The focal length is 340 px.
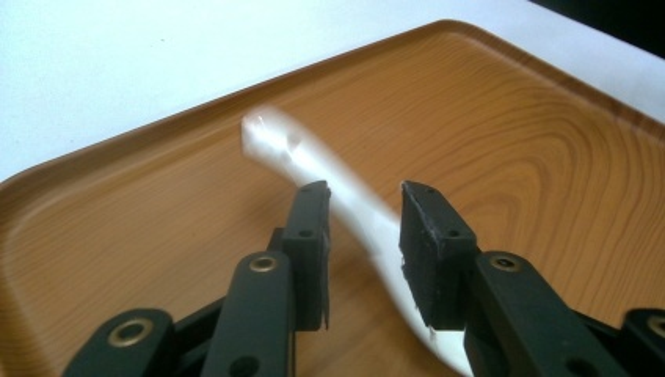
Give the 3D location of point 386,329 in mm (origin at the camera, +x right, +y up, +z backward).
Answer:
(20, -53, -129)

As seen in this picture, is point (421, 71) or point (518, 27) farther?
point (518, 27)

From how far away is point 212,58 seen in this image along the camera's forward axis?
227mm

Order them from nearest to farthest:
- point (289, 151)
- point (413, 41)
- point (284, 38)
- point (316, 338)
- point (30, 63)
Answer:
point (316, 338), point (289, 151), point (30, 63), point (284, 38), point (413, 41)

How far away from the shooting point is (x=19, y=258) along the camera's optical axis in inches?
4.72

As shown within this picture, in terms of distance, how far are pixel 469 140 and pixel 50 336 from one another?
0.222 metres

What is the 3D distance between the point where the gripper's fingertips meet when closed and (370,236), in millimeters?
33

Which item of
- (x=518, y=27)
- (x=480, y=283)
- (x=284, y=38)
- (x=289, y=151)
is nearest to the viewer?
(x=480, y=283)

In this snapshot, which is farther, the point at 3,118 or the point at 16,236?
the point at 3,118

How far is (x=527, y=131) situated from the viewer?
237 millimetres

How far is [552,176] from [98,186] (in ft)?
0.804

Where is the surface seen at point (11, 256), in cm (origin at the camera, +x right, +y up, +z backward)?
(-11.3, -2.4, -11.9)

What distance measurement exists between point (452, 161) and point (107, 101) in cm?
19.5

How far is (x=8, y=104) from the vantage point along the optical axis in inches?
6.62

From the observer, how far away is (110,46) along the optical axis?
214 millimetres

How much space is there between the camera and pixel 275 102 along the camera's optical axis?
20.3 centimetres

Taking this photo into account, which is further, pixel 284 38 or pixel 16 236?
pixel 284 38

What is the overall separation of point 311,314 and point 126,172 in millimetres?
119

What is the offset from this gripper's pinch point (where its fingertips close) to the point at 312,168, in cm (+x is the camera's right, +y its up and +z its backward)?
(-1.9, 1.6, -4.0)

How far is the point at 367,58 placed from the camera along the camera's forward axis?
0.841 ft

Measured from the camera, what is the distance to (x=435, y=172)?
191 millimetres

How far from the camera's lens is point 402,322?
0.131m

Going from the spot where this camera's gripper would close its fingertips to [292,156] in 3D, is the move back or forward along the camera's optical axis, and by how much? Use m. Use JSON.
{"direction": "forward", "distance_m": 0.044}

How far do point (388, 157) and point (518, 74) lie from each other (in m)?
0.184

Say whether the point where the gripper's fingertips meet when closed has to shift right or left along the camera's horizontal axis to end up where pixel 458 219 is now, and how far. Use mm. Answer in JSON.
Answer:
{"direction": "right", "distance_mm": 21}

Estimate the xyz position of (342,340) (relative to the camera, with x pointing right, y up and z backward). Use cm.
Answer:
(0.4, -5.5, -12.3)

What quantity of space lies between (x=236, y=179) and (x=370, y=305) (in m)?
0.083
